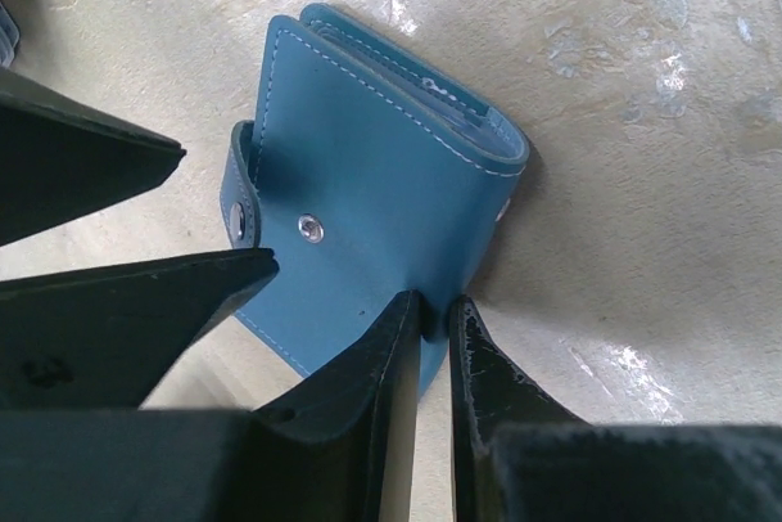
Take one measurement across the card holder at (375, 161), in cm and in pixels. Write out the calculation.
Actual size ≈ 7.6 cm
Edges: (228, 153), (479, 260)
Size in pixels = √((479 - 228)² + (260 - 153)²) = 273 px
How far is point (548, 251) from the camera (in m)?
0.142
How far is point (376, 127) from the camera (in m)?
0.134
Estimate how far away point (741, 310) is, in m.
0.126
